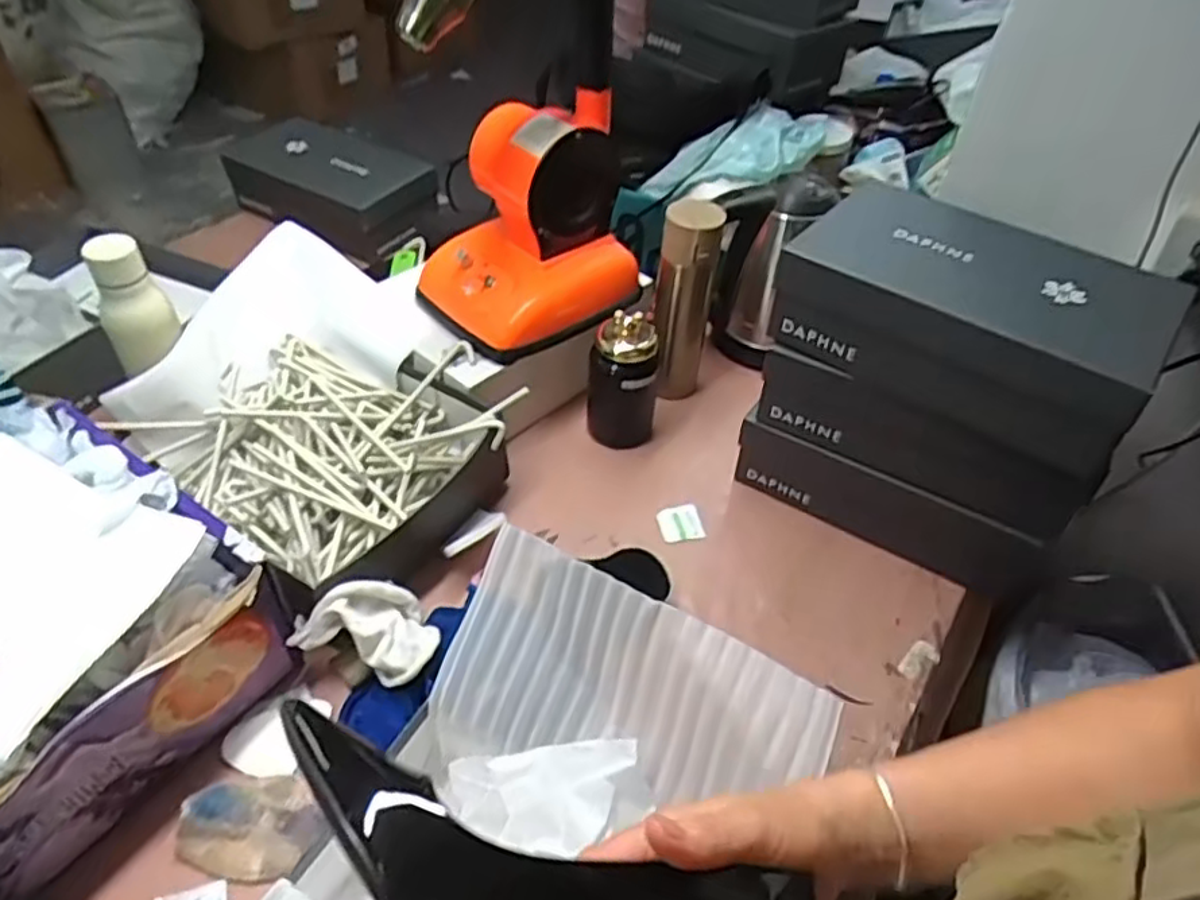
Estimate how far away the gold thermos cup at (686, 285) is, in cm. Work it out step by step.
Endpoints: (698, 199), (665, 398)
Real size ≈ 23.7 cm
Apparent size = √((698 - 665)² + (398 - 199)²) = 202 px
Focal length ≈ 790 px
Depth = focal length · real size / apparent size = 790 · 23.7 / 202 = 92.7 cm
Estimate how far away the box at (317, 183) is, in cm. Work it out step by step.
Endpoints: (223, 148), (417, 230)
Real size ≈ 31.9 cm
Apparent size = √((417 - 223)² + (230 - 148)²) = 211 px
Depth = focal length · real size / apparent size = 790 · 31.9 / 211 = 119.4 cm
